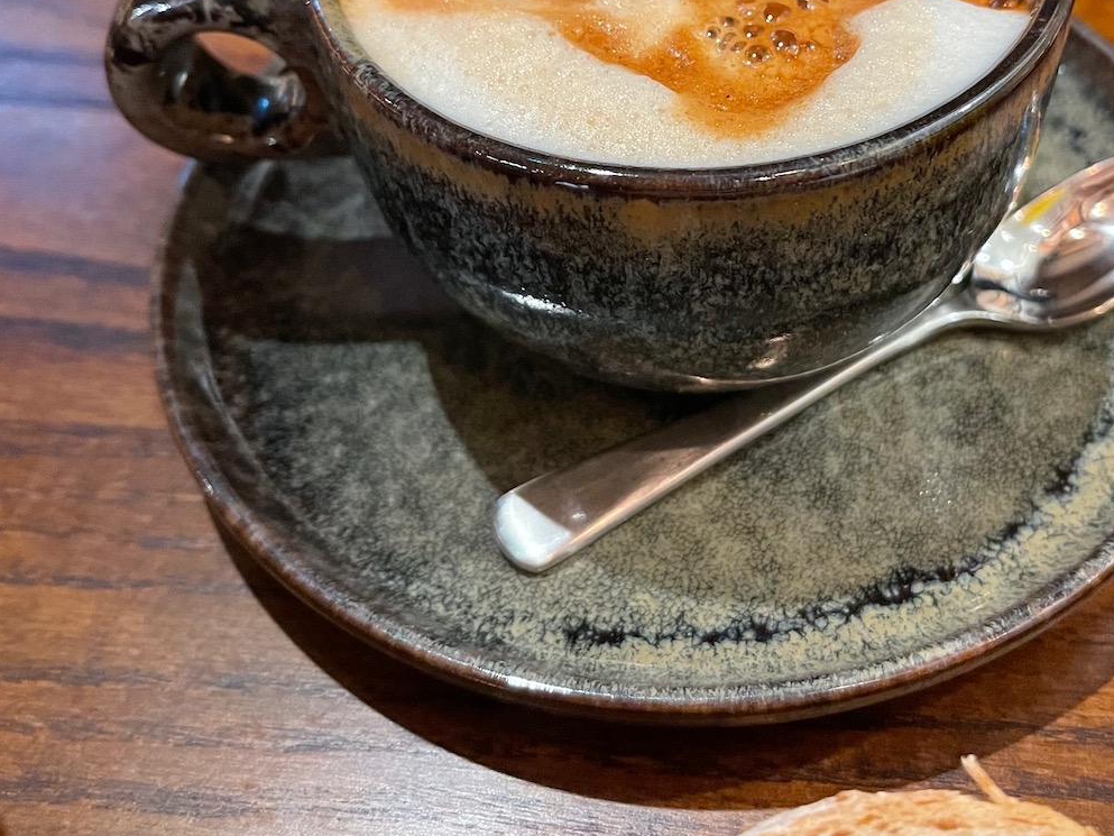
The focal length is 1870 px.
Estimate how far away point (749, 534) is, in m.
0.248
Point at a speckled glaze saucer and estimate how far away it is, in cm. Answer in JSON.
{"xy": [718, 558], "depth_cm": 24.4}
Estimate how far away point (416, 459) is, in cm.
26.0
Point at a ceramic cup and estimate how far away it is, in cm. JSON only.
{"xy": [572, 217], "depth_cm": 22.4}
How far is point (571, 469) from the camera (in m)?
0.255
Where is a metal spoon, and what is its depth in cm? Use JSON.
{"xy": [997, 292], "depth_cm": 27.8}
